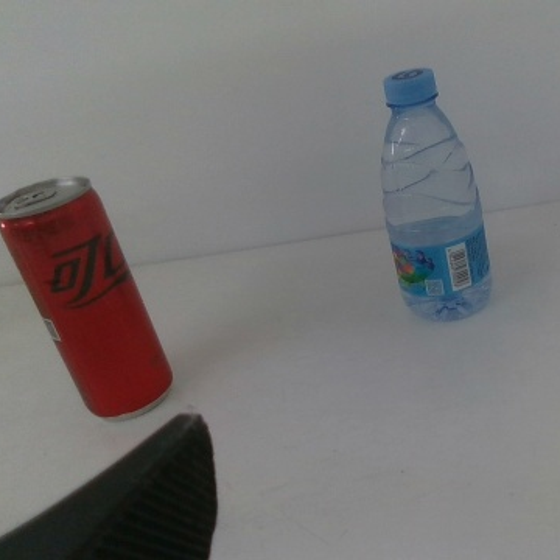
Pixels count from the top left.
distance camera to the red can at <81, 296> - 0.410m
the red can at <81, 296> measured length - 0.155m
